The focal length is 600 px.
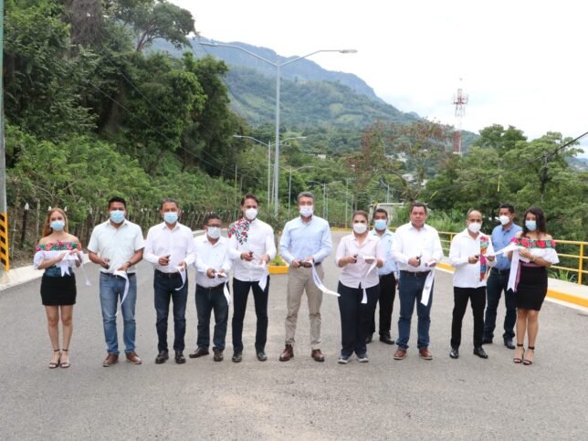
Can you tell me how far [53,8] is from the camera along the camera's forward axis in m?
34.6

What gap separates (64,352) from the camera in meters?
6.65

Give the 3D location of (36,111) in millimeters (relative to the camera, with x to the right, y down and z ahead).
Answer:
(-12409, -5246, 29006)

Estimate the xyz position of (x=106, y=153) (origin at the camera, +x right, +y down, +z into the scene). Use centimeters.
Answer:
(-1137, -404, 3636)

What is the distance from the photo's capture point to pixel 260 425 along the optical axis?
4.81 meters

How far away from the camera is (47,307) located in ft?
21.8

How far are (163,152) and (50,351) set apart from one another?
48.3 m

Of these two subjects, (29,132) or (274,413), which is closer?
(274,413)

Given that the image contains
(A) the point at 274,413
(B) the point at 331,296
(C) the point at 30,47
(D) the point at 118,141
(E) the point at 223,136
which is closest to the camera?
(A) the point at 274,413

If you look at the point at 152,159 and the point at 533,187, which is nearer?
the point at 533,187

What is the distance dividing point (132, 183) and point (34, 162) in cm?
1413

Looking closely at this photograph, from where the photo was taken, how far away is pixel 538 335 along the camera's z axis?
8.72 m

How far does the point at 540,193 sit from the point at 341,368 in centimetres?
2975

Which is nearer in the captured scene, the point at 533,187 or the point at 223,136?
the point at 533,187

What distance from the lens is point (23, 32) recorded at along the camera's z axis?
2631 cm

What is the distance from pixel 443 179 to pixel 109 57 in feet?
88.9

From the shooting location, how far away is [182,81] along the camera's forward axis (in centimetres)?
5062

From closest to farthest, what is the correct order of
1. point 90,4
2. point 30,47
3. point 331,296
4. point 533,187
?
point 331,296, point 30,47, point 533,187, point 90,4

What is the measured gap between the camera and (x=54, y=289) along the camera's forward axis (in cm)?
662

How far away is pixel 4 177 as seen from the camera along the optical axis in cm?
1487

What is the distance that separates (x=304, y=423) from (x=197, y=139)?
65.4 m

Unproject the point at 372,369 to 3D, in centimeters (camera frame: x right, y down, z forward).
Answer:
(88, 166, 668)

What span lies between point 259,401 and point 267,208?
17636mm
